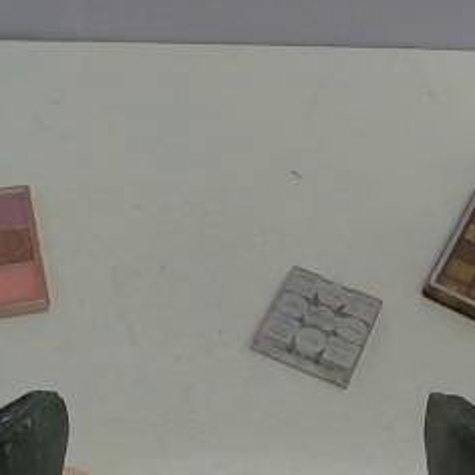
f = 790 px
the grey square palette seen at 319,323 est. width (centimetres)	6
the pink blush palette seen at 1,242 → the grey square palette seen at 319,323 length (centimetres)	21
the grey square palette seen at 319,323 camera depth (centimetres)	50
